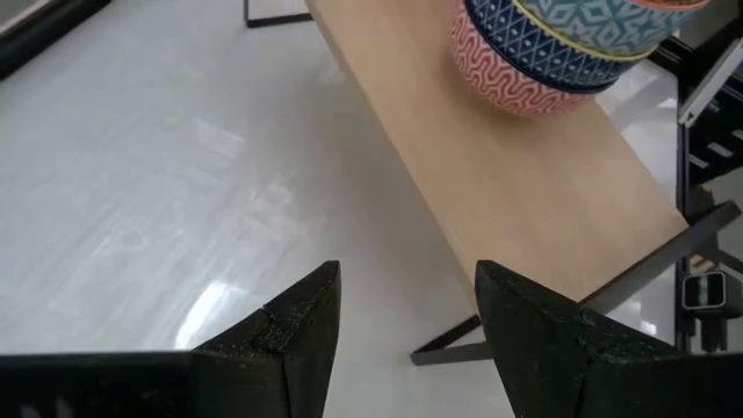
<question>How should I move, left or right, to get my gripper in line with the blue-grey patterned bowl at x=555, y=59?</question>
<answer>Right</answer>
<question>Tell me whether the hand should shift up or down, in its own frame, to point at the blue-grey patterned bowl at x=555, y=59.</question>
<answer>Up</answer>
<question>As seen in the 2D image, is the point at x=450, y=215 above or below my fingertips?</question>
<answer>Above</answer>
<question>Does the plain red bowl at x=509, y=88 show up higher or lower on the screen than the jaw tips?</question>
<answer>Higher</answer>
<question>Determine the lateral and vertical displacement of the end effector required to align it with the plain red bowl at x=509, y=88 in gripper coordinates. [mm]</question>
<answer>Right 70 mm and up 49 mm</answer>
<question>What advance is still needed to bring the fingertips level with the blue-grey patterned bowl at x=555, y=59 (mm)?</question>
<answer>~118 mm</answer>
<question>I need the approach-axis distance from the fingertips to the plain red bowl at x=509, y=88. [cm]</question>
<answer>~14 cm</answer>
